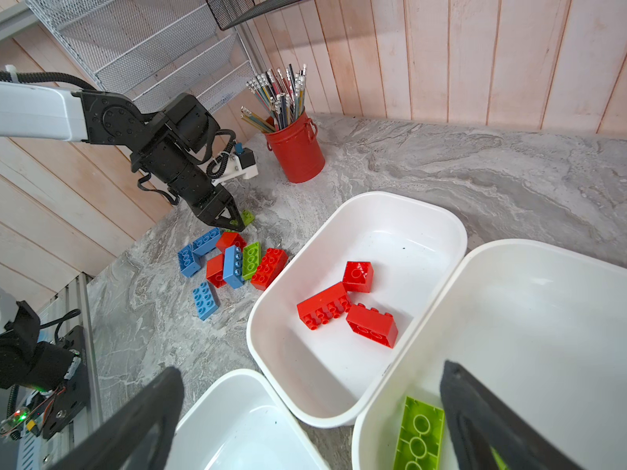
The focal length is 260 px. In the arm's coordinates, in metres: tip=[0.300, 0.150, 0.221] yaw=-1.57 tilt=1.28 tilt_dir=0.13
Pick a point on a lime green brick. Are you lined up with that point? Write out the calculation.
Lime green brick: at (421, 433)
Spot straight below the gripper: (392, 452)
Offset right in the image ~ 0.026 m
Offset up in the image ~ 0.010 m
Image right, in the arm's axes = (cos(yaw), sin(yaw)) = (cos(-1.57), sin(-1.57)) = (0.001, -1.000)
Image up, in the arm's axes = (-sin(yaw), cos(yaw)) = (1.000, 0.001)
Move = offset right * image right + offset up * image up = 0.026 * (0.001, -1.000) + 0.010 * (1.000, 0.001) = (0.010, -0.026) m
Goal = tip + move = (0.300, 0.150) + (0.010, -0.026) = (0.310, 0.124) m
Length of the move = sqrt(0.010**2 + (-0.026)**2) = 0.028 m
Lined up (within 0.02 m)? 0.028 >= 0.02, so no
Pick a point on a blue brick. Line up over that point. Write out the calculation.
Blue brick: at (233, 255)
Spot straight below the gripper: (392, 452)
Offset right in the image ~ -0.207 m
Offset up in the image ~ 0.255 m
Image right, in the arm's axes = (cos(yaw), sin(yaw)) = (cos(-1.57), sin(-1.57)) = (0.001, -1.000)
Image up, in the arm's axes = (-sin(yaw), cos(yaw)) = (1.000, 0.001)
Move = offset right * image right + offset up * image up = -0.207 * (0.001, -1.000) + 0.255 * (1.000, 0.001) = (0.255, 0.207) m
Goal = tip + move = (0.300, 0.150) + (0.255, 0.207) = (0.555, 0.357) m
Length of the move = sqrt(0.255**2 + 0.207**2) = 0.328 m
Lined up already (within 0.02 m)? 0.328 >= 0.02, so no
